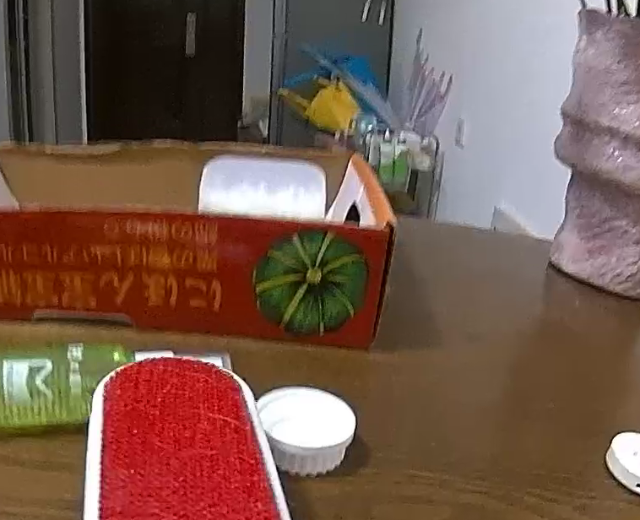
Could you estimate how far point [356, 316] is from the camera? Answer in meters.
around 0.336 meters
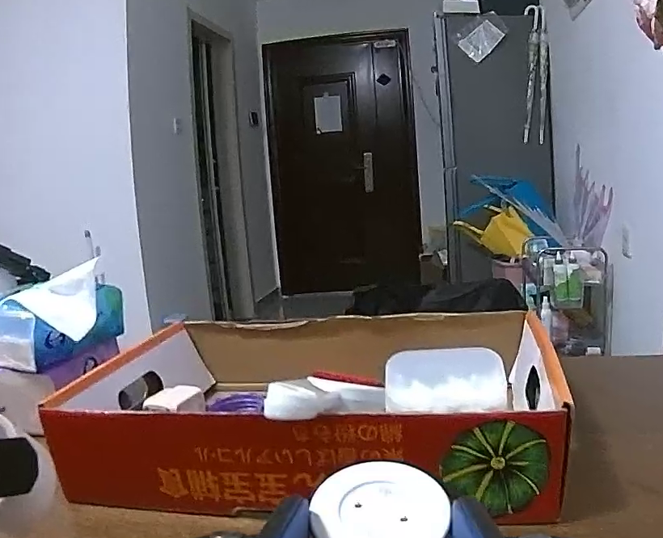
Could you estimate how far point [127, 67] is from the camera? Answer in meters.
around 2.709 meters
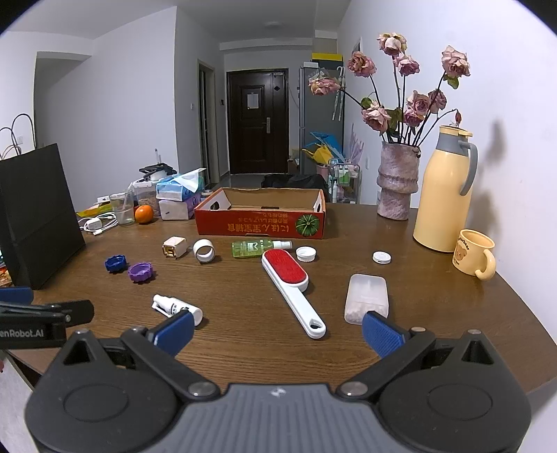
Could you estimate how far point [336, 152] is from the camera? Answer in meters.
around 2.466 meters
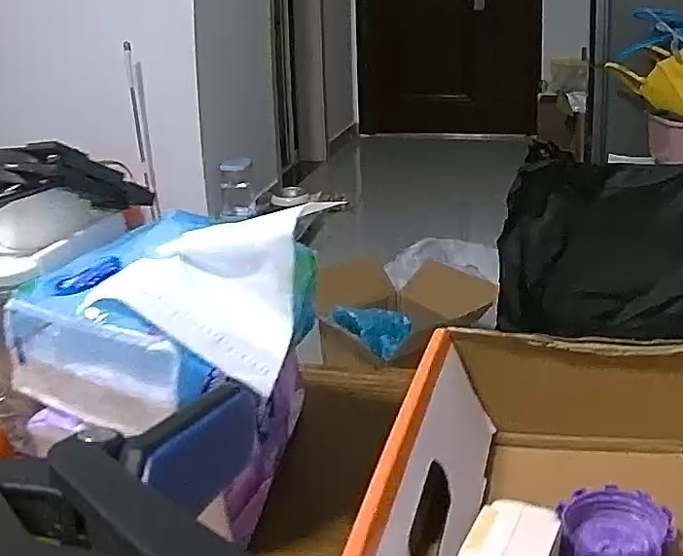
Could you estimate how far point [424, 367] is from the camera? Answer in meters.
around 0.336 meters
